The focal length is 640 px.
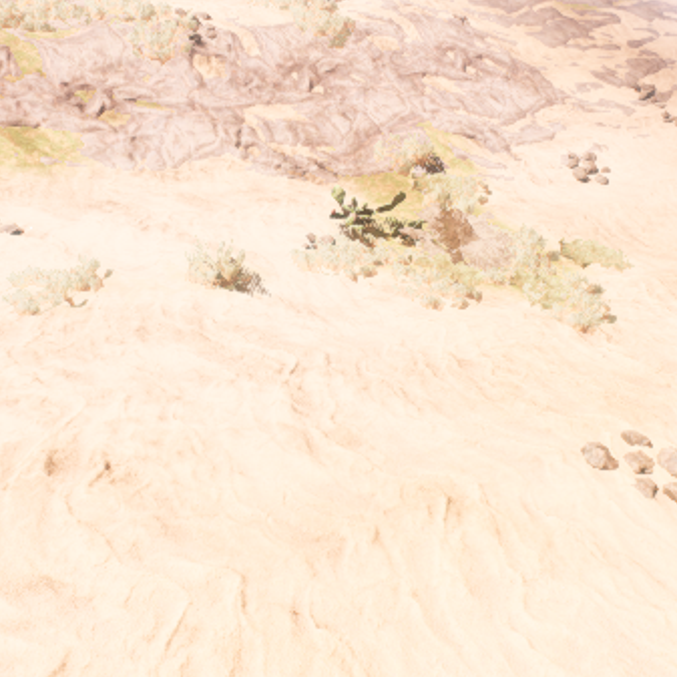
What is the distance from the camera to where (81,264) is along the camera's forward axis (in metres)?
5.07

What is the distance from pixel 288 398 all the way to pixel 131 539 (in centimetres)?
133

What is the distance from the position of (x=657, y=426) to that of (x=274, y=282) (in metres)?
2.98

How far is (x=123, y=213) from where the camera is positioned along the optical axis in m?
6.12

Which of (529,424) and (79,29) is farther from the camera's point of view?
(79,29)

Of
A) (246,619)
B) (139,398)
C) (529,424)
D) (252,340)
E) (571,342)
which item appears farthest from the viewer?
(571,342)

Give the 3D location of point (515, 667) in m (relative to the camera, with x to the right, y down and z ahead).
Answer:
(0.65, 1.22, 2.69)

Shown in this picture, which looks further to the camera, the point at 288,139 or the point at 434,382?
the point at 288,139

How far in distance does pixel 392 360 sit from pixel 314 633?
2257 millimetres

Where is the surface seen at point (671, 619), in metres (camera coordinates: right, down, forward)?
(1.38, 1.15, 3.01)

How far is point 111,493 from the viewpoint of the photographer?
9.97 feet

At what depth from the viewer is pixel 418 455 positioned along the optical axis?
374cm

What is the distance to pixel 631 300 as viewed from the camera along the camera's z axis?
641cm

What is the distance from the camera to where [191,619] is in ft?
8.43

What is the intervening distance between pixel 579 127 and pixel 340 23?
415 centimetres

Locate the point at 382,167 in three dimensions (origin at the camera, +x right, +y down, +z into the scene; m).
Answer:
(0.56, -2.25, 8.22)

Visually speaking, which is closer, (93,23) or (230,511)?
(230,511)

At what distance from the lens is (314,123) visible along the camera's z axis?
8.30 m

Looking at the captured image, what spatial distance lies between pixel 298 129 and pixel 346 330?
4236 mm

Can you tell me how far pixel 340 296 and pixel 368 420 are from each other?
1.74m

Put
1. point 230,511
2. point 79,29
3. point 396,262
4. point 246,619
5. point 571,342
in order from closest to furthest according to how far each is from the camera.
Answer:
point 246,619, point 230,511, point 571,342, point 396,262, point 79,29

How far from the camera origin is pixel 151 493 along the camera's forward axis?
310cm

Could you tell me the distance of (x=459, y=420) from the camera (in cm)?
407
